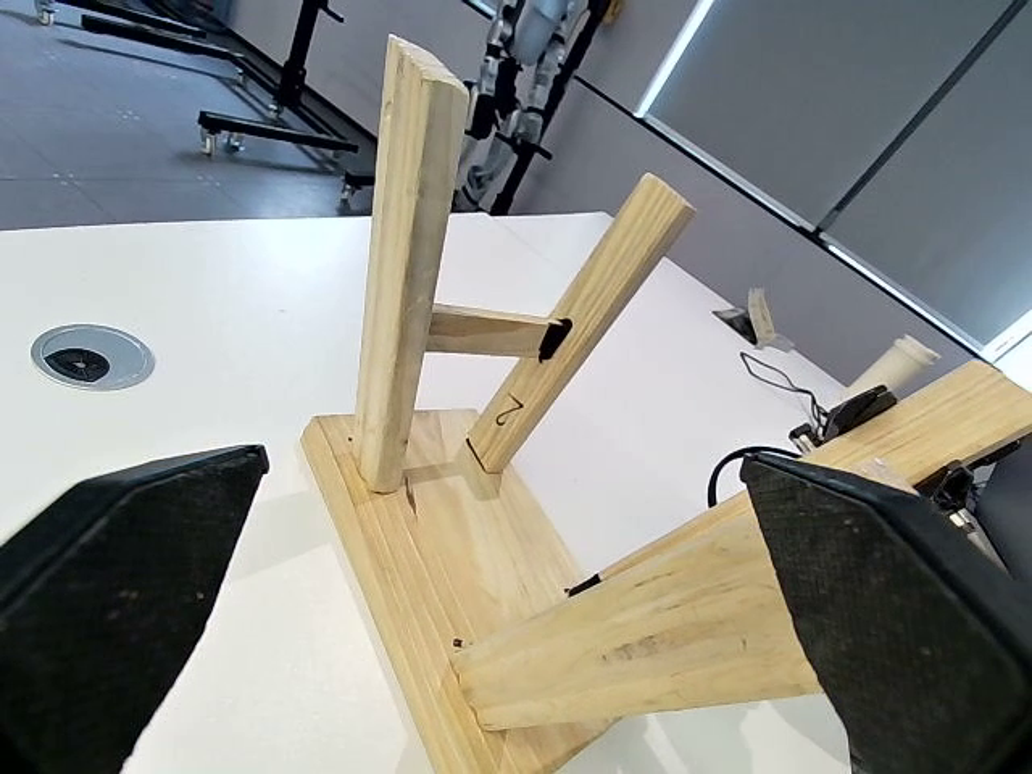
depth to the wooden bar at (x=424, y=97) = 16.0 cm
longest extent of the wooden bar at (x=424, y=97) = 21.2 cm
